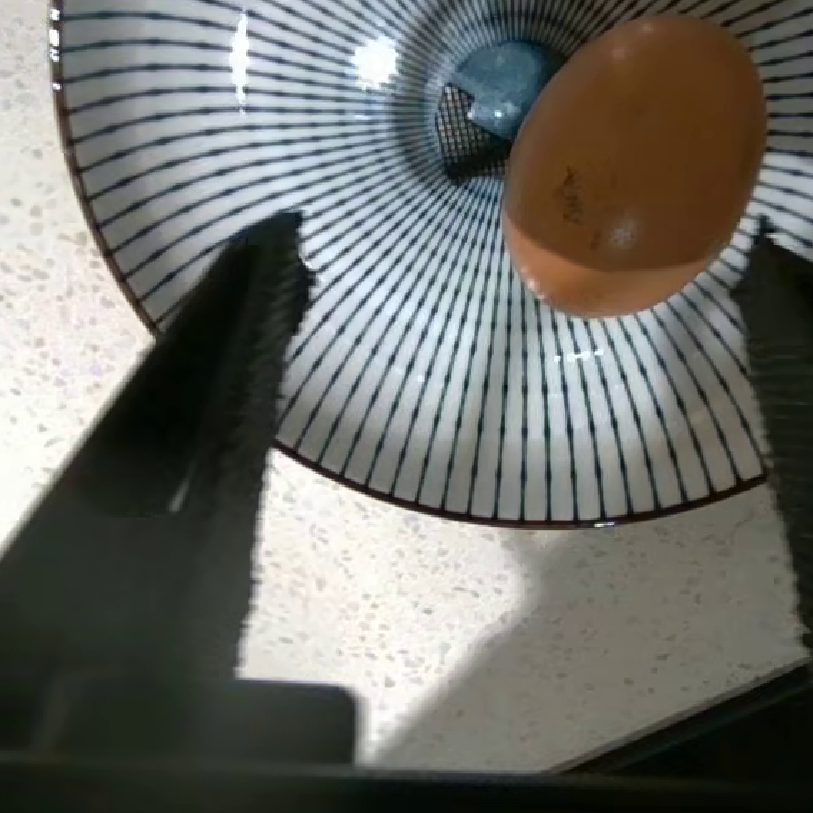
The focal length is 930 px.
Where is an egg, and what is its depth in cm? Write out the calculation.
Pixel: (637, 146)
Endpoints: (567, 310), (700, 20)
Span in pixels = √((700 − 567)² + (310 − 20)²) = 319 px
Physical span ≈ 5.5 cm
Distance = focal length × physical span ÷ span in pixels = 930 × 5.5 ÷ 319 = 16.0 cm
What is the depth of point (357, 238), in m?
0.210
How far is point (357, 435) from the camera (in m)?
0.217
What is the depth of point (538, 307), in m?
0.209
